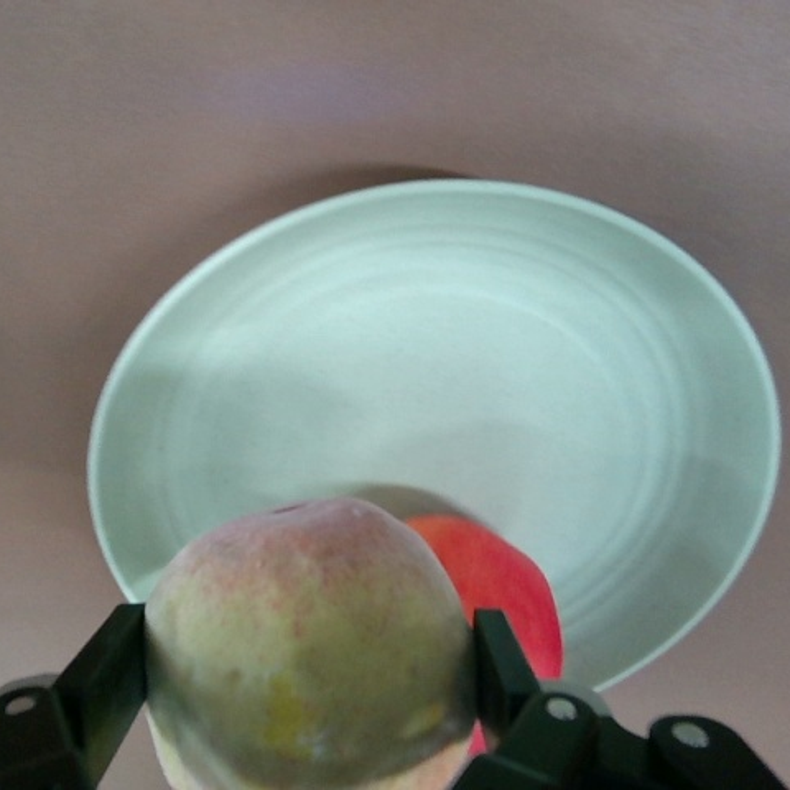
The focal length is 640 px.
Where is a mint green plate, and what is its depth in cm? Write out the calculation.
Pixel: (494, 349)
Endpoints: (121, 353), (776, 477)
Size in pixels = √((776 − 121)² + (477 − 353)²) = 667 px
Physical size ≈ 20.8 cm
Distance from the camera = focal length × physical size ÷ size in pixels = 640 × 20.8 ÷ 667 = 20.0 cm
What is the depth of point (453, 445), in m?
0.23
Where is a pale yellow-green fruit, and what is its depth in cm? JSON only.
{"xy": [311, 657], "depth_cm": 12.6}
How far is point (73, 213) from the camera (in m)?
0.19
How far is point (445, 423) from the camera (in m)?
0.22
